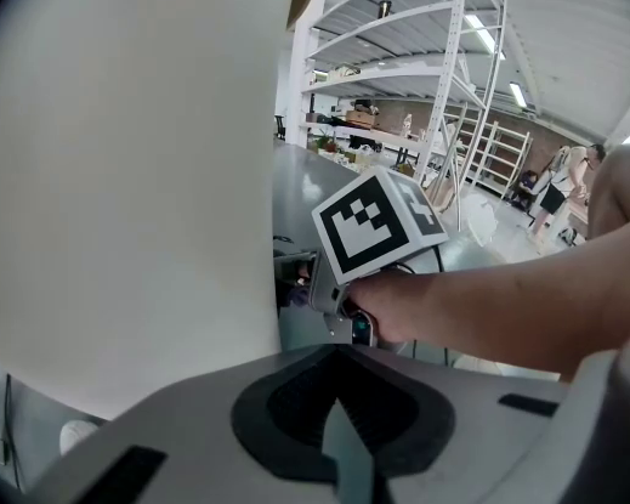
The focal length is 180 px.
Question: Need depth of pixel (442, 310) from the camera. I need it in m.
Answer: 0.11

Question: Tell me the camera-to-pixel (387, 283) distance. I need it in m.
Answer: 0.14

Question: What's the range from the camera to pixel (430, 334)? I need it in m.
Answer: 0.12

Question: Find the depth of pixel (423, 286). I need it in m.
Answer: 0.12

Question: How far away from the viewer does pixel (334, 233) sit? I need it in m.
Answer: 0.14

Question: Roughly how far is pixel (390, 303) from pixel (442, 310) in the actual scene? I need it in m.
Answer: 0.04

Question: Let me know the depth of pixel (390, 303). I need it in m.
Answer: 0.14

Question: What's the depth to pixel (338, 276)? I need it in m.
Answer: 0.13

